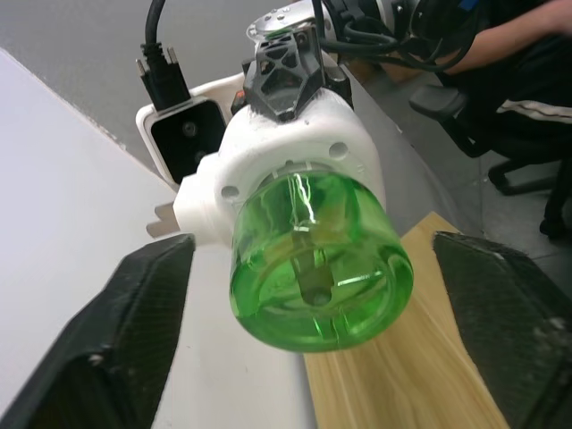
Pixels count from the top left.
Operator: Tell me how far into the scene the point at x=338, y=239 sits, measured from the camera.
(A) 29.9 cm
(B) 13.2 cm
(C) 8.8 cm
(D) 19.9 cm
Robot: C
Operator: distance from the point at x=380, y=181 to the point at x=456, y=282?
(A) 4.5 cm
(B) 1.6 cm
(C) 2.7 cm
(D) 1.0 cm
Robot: A
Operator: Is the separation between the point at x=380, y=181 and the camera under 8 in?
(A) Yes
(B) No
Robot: A
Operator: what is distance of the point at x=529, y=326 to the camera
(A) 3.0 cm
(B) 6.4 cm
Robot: B
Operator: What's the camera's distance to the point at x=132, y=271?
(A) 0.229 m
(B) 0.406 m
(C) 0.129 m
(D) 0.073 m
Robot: D
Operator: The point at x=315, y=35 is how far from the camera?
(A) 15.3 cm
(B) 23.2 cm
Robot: A
